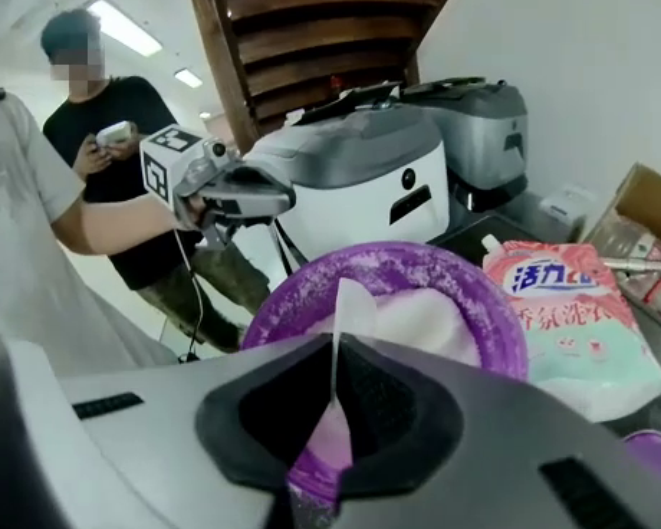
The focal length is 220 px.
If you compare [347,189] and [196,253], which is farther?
[196,253]

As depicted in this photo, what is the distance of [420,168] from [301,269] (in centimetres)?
45.1

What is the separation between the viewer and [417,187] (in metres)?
0.493

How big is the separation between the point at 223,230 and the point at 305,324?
0.168m

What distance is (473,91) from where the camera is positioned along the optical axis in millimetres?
563

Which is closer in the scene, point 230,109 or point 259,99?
point 230,109

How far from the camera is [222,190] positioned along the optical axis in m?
0.210

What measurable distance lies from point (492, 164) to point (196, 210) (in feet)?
3.284

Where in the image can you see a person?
(124, 170)

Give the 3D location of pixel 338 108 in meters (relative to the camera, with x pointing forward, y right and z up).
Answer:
(0.444, 0.018, 0.379)

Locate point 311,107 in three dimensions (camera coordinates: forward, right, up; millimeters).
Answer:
(1380, -157, 1192)

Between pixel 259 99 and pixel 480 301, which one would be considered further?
pixel 259 99

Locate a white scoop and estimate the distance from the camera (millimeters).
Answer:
(352, 308), 139 millimeters

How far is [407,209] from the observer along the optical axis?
507 millimetres

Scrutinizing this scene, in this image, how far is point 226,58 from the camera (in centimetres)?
88.3

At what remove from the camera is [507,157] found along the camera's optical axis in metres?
0.690

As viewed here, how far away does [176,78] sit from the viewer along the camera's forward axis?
198.9cm

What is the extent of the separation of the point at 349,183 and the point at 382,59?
4.927 ft

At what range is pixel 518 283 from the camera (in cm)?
23.2
